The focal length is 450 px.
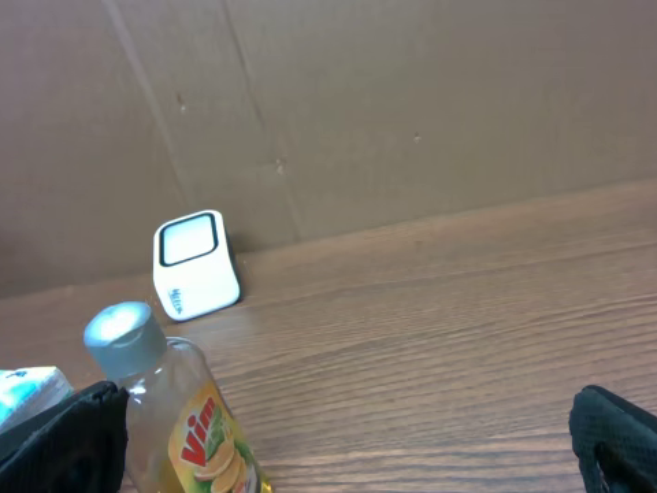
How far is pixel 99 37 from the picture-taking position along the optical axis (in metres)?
0.574

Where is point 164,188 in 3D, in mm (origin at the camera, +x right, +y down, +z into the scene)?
(-235, -84, 659)

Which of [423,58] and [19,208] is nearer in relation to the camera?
[423,58]

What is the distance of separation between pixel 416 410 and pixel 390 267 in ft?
0.724

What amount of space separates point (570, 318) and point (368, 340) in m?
0.176

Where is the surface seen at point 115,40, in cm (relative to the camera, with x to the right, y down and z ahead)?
(-26.6, -25.9, 57.3)

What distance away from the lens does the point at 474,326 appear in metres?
0.388

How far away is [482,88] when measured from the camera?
21.00 inches

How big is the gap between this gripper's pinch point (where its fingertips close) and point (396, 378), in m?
0.277

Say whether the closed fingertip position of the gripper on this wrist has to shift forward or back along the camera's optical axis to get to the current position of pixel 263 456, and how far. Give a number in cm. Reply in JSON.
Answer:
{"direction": "forward", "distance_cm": 23.1}

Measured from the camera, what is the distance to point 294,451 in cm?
32.2

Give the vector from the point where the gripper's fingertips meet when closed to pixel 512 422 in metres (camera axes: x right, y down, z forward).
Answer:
(0.118, 0.084, 0.195)

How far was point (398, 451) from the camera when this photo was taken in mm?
297

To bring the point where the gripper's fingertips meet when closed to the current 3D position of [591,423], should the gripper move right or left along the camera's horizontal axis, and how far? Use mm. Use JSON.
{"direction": "right", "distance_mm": 45}

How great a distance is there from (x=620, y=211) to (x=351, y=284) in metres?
0.326

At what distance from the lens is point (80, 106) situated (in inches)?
24.42

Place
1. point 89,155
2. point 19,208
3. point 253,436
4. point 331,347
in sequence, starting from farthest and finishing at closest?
point 19,208 → point 89,155 → point 331,347 → point 253,436

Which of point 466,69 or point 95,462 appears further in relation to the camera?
point 466,69

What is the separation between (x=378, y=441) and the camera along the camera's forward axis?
0.308 m

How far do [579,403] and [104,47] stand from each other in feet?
2.159

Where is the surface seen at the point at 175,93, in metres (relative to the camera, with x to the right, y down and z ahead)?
(-0.198, -0.200, 0.593)

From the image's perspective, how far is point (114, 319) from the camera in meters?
0.216

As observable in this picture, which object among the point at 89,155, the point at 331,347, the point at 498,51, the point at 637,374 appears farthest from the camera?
the point at 89,155

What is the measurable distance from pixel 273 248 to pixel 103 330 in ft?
1.505

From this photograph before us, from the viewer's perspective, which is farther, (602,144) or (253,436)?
(602,144)

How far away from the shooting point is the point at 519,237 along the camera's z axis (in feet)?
1.651

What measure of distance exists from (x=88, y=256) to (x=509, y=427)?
682 mm
